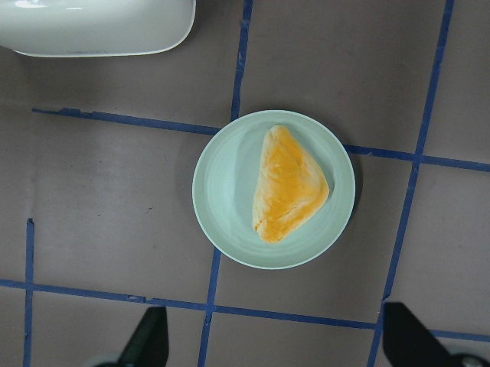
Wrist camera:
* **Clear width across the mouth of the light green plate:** 0.189 meters
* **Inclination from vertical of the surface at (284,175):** 78°
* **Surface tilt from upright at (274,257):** 63°
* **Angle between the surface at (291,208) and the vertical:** 68°
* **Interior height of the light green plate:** 0.014 meters
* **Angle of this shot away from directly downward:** 10°
